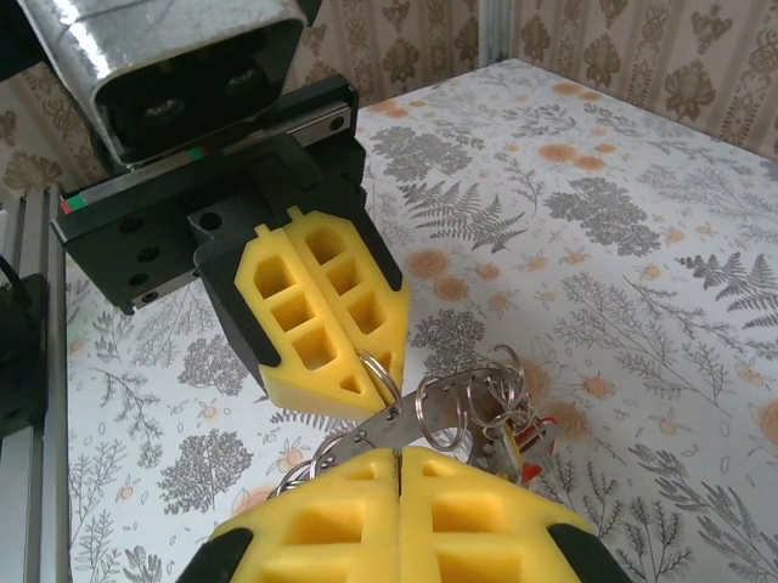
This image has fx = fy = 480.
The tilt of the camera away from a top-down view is 46°.
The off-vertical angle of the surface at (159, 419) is 90°.
